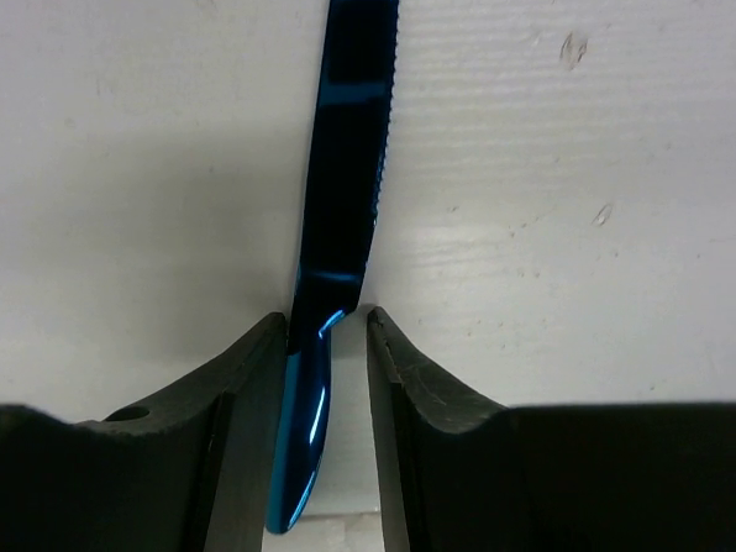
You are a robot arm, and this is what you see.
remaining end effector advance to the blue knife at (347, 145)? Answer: 1.8 cm
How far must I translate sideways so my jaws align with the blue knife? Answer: 0.6 cm to the right
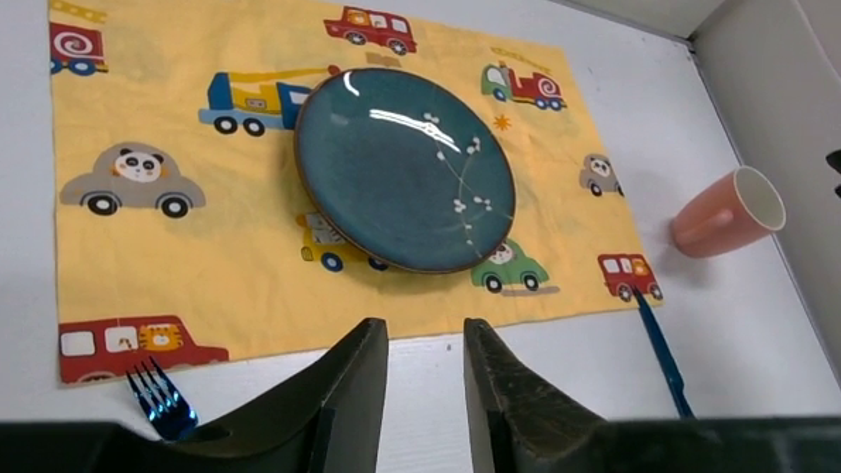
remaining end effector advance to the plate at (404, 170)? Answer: 31.0 cm
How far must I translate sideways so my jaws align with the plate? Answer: 2.9 cm to the left
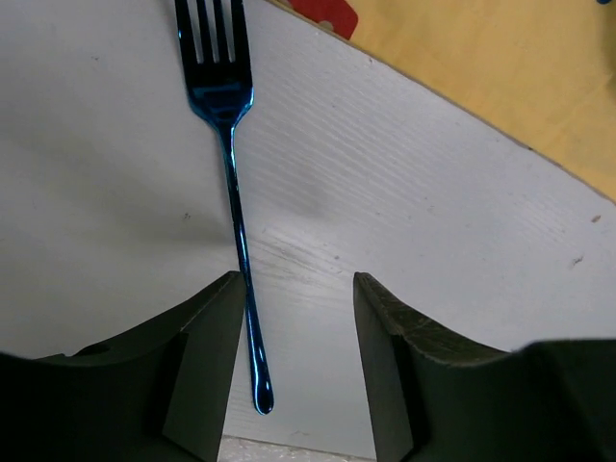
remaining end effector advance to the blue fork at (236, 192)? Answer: 2.8 cm
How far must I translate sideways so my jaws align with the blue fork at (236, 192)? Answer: 2.4 cm to the left
